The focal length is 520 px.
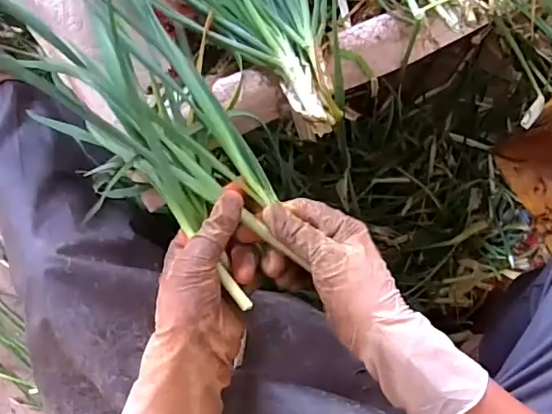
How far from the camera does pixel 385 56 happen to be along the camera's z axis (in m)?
0.460

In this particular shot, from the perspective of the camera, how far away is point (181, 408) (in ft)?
1.092

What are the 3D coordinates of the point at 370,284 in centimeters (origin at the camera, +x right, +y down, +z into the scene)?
(6.2, 4.9, 33.6)

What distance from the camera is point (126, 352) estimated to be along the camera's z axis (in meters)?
0.404

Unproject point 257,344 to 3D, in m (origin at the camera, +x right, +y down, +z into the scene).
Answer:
(-0.016, 0.120, 0.447)

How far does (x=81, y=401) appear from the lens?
0.411 metres

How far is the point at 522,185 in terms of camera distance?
0.770 m

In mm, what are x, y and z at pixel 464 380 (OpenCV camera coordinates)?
(128, 113, 323)

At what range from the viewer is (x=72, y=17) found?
0.433 m

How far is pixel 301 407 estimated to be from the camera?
361 millimetres

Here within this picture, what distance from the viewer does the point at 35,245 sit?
1.402 feet

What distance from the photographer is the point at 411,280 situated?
0.685m
